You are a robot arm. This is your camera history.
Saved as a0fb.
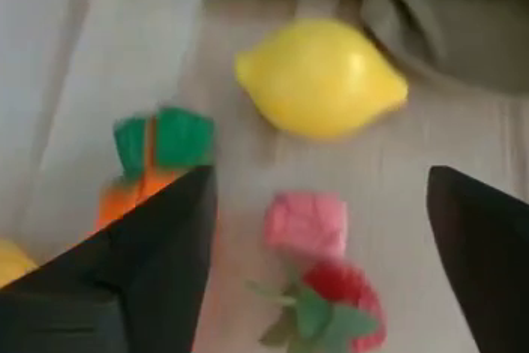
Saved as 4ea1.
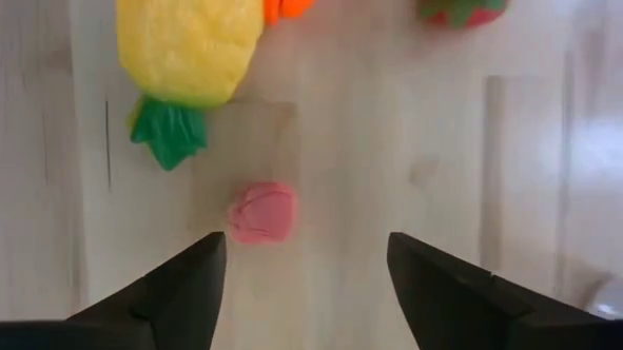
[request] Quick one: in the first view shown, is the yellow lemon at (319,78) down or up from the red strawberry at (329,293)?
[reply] up
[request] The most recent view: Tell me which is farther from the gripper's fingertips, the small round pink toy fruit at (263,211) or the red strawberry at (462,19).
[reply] red strawberry
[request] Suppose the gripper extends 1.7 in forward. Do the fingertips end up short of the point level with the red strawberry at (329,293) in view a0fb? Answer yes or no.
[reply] no
